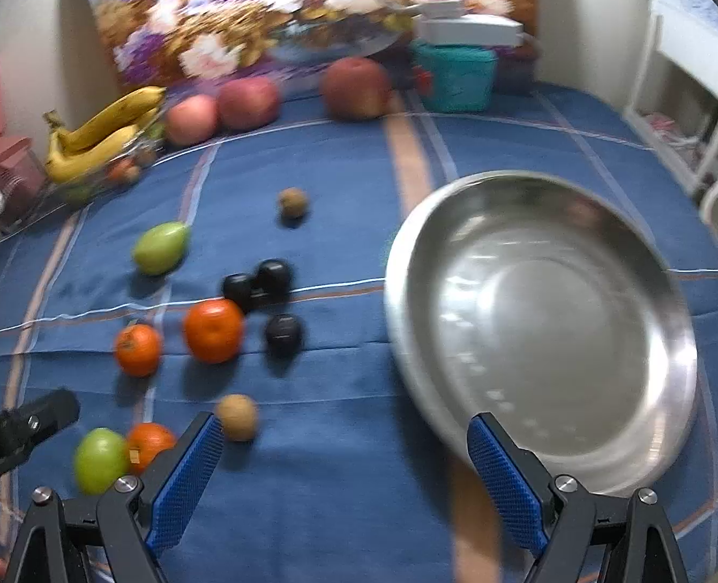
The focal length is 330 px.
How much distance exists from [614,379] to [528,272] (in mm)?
99

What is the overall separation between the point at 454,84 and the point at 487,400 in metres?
0.324

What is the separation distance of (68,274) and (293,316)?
0.292 meters

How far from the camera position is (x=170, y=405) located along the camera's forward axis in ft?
0.590

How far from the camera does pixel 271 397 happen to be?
0.590 ft

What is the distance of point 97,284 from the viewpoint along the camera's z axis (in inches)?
9.54

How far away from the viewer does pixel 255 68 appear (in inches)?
13.54

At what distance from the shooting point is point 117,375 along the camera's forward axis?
193 millimetres

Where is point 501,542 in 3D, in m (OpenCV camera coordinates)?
(0.079, 0.129, 0.124)

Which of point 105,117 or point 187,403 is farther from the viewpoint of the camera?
point 105,117

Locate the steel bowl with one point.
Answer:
[665,300]

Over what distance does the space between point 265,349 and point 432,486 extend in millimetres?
128

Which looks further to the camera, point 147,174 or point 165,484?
point 147,174

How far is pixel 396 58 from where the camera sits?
0.349m

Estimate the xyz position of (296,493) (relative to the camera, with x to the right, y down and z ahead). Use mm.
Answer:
(-33, 107, 149)

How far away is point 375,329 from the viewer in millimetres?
198

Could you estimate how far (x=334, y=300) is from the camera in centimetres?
21.1

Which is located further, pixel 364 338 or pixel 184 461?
pixel 364 338
